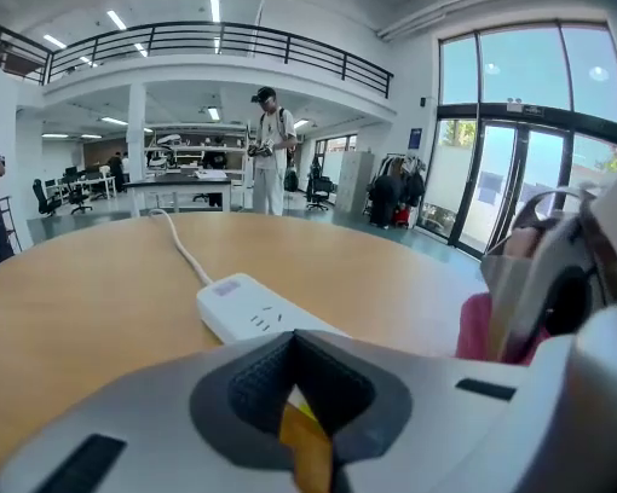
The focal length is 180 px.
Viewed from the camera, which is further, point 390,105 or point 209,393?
point 390,105

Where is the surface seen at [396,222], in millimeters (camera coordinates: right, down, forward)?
(1986, -525, 3951)

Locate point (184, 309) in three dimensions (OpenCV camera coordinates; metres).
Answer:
(-0.131, 0.069, 0.164)

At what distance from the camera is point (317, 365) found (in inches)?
3.27

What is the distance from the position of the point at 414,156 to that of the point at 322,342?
4485 mm

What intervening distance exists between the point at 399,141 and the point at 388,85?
63.68 inches

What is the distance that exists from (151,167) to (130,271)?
3.987 meters

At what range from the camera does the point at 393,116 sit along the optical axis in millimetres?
3742

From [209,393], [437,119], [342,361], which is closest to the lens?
[209,393]

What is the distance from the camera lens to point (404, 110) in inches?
135.60

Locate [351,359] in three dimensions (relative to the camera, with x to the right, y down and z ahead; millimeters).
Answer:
(19, 49, 72)

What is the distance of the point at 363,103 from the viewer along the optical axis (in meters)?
3.388

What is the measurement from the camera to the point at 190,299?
180 millimetres

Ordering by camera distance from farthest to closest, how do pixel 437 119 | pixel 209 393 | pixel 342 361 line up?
1. pixel 437 119
2. pixel 342 361
3. pixel 209 393

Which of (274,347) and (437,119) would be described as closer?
(274,347)

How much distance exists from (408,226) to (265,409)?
14.808 feet

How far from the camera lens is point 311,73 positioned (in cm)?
273.5

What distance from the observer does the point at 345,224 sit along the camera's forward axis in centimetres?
359.7

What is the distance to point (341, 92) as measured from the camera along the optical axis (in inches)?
123.73

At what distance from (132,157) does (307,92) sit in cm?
358.6

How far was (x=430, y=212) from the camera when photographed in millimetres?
3710

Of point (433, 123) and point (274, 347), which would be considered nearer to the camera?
point (274, 347)

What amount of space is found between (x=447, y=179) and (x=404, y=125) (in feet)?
5.155
